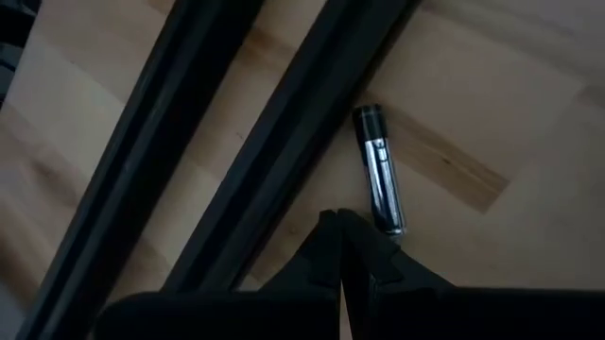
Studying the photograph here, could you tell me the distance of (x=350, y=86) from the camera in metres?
0.095

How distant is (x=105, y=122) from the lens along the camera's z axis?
152 mm

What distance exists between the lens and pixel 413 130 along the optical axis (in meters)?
0.102

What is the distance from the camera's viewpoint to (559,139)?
8.8 cm

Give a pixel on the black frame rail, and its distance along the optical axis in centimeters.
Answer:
(274, 150), 10.0 centimeters

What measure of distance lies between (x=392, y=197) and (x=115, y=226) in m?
0.114

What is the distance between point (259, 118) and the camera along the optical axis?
0.329 feet

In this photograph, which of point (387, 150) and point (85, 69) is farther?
point (85, 69)

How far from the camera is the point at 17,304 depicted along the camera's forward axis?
17.6 centimetres

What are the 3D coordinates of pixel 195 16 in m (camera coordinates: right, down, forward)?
(-0.040, -0.057, 0.111)

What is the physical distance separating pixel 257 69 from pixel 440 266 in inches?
3.88

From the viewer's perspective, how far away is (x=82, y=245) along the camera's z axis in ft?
0.432

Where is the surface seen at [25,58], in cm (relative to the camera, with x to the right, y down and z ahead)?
(-16.1, -6.6, 17.5)

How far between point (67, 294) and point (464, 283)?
16.4cm

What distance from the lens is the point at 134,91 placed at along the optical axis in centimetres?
12.0

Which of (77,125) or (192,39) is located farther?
(77,125)

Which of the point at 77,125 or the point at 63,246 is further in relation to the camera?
the point at 77,125

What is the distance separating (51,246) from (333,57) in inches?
7.18
